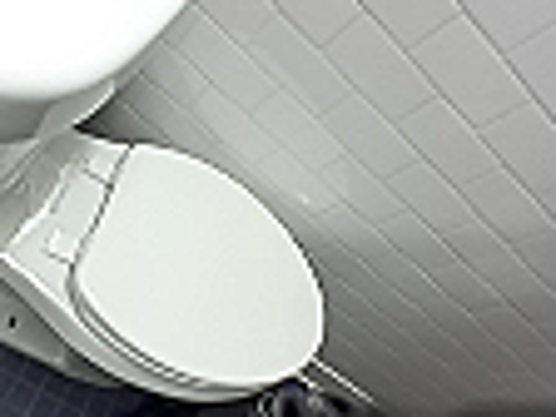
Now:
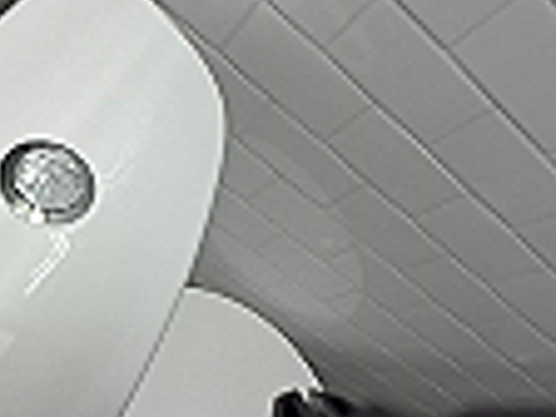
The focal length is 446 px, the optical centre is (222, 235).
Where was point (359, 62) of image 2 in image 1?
out of view
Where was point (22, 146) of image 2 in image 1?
out of view
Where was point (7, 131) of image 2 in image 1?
out of view
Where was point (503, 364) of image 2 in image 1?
[488, 234]
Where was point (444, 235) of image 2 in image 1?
[436, 70]
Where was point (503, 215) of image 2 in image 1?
[494, 36]
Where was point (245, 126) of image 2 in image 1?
out of view
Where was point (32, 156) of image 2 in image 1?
out of view
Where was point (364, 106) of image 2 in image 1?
out of view
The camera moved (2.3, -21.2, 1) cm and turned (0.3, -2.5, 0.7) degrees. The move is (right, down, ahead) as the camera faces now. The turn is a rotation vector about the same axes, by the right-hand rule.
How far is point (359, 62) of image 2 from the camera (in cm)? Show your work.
In image 1: out of view, so can't triangulate
Depth ≈ 41.4 cm
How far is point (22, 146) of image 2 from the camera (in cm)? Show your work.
In image 1: out of view, so can't triangulate
Depth ≈ 27.6 cm
